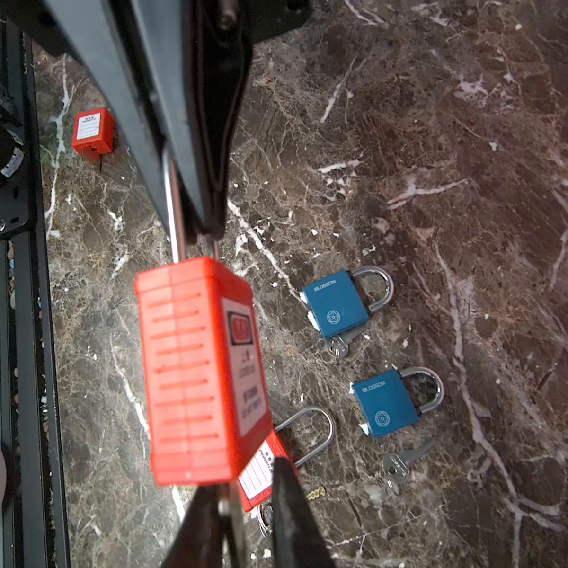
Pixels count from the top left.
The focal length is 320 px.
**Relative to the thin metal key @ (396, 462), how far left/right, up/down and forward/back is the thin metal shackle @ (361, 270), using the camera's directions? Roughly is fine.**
left by 12 mm / up by 133 mm / forward by 38 mm

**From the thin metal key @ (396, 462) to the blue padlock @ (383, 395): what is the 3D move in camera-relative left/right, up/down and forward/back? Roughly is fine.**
left by 8 mm / up by 45 mm / forward by 3 mm

